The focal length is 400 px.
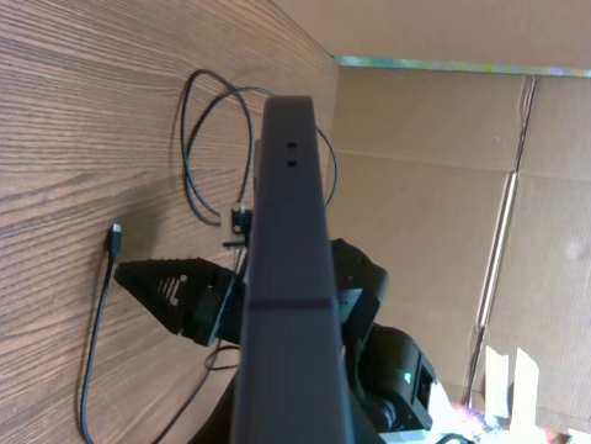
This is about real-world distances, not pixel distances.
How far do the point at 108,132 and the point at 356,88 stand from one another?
2.534ft

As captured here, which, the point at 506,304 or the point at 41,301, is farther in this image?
the point at 506,304

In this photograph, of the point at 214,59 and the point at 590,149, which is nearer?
the point at 214,59

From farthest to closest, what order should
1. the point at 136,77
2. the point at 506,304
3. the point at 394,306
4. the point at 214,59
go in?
the point at 394,306, the point at 506,304, the point at 214,59, the point at 136,77

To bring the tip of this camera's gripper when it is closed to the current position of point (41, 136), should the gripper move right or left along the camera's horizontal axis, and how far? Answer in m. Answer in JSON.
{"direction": "left", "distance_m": 0.193}

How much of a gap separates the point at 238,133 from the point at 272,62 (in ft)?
0.52

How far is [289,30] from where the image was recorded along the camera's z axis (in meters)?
0.70

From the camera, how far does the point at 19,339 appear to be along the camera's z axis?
1.020 feet

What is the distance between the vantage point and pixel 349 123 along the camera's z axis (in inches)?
40.56

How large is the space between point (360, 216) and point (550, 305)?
48.9 cm

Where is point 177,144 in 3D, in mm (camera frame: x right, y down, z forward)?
(-135, -88, 458)

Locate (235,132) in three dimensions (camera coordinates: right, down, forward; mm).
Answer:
(-86, -129, 578)

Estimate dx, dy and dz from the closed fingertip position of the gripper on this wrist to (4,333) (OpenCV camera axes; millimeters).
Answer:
(-219, 50, 203)

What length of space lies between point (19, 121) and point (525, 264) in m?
0.99

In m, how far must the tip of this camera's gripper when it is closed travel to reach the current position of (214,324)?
0.25

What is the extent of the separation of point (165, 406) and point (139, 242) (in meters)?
0.24

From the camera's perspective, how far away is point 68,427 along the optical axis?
37.1cm

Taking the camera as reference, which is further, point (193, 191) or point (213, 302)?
point (193, 191)

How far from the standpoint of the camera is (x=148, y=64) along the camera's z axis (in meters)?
0.40

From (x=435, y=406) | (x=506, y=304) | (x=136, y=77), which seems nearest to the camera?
(x=435, y=406)

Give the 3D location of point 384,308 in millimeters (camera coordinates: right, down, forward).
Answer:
(236, 230, 1060)

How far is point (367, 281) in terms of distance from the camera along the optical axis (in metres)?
0.31

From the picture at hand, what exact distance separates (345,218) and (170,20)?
0.73 m

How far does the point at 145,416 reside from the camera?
481mm

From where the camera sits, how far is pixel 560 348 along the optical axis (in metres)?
0.92

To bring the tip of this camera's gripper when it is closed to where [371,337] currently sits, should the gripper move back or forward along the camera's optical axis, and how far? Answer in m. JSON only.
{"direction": "forward", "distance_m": 0.266}

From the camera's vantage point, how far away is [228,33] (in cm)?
51.9
